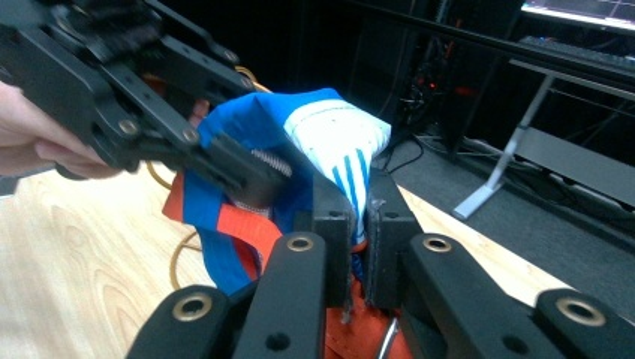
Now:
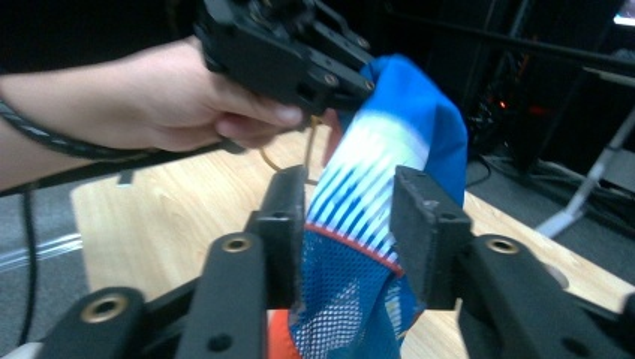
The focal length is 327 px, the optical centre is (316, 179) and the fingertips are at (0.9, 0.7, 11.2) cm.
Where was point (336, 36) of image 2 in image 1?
[192, 52]
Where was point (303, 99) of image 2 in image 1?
[98, 144]
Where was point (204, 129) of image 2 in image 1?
[26, 149]
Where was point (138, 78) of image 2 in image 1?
out of view
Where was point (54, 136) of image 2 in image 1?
out of view
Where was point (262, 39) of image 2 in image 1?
[50, 57]
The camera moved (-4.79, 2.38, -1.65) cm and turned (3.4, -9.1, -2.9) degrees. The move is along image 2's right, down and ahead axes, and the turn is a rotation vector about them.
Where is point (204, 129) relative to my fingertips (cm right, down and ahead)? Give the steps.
In image 1: (26, 149)
Lens distortion: small
With the camera's turn undone = (26, 149) rotated by (-3.4, 9.1, 2.9) degrees = (110, 159)
Parallax in x = 110 − 204 = -94 px
Pixels from centre = 110 − 316 = -206 px
Depth = (focal length × move right − pixels from centre × move ahead) / parallax = (327 × (-4.79) − (-206) × (-1.65)) / (-94) = (-1566.33 − 339.9) / (-94) = -1906.23 / (-94) = 20.3 cm
Right of the camera = (x − centre x) × depth / focal length = (204 − 316) × 20.3 / 327 = -7.0 cm
Down from the camera = (y − centre y) × depth / focal length = (129 − 179) × 20.3 / 327 = -3.1 cm
Offset = (right, down, depth) − fingertips = (-7.0, -3.1, 20.3) − (0.9, 0.7, 11.2) = (-7.9, -3.8, 9.1) cm
Would closing now pinch that exact spot? no
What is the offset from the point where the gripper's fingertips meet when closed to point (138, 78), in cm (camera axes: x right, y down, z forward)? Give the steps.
In image 1: out of view, so can't triangulate
Estimated depth ≈ 17.1 cm
Right of the camera = (x − centre x) × depth / focal length = (138 − 316) × 17.1 / 327 = -9.3 cm
Down from the camera = (y − centre y) × depth / focal length = (78 − 179) × 17.1 / 327 = -5.3 cm
Offset = (right, down, depth) − fingertips = (-9.3, -5.3, 17.1) − (0.9, 0.7, 11.2) = (-10.2, -6.0, 5.9) cm
Would closing now pinch that exact spot? no
